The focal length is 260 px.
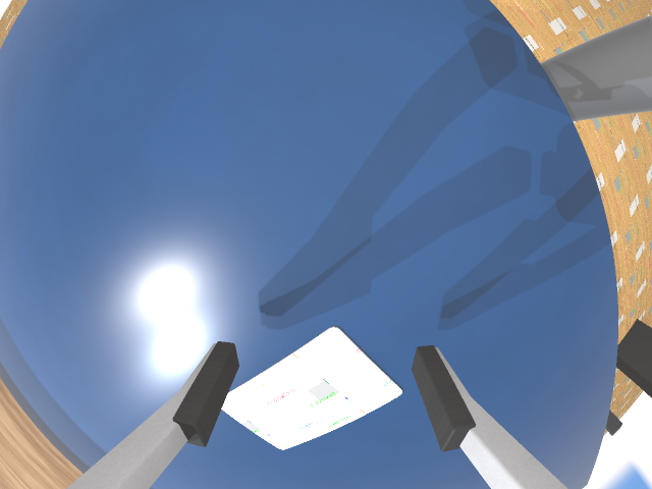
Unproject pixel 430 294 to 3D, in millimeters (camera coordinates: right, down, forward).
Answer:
(42, 20, 100)

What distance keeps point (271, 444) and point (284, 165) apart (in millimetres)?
155

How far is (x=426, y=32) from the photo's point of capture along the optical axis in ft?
0.247

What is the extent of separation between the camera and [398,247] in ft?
0.314

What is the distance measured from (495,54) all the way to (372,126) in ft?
0.226

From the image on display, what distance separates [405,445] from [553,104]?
20.2cm

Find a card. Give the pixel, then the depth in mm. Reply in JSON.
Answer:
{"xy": [311, 391], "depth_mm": 112}

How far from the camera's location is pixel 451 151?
87mm

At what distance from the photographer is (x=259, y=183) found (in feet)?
0.301

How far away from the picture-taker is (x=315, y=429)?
4.70 inches

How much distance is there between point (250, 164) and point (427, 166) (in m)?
0.064

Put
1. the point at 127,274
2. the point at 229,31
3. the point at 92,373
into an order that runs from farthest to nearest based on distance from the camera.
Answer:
the point at 92,373 > the point at 127,274 > the point at 229,31

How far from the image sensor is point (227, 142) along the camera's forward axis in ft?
0.289

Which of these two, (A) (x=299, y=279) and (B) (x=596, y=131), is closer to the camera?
(A) (x=299, y=279)

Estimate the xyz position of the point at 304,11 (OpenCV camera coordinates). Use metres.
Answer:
(-0.009, -0.091, 0.075)

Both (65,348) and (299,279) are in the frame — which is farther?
(65,348)

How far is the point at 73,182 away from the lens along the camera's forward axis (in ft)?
0.302

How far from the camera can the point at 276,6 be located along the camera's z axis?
0.074 meters
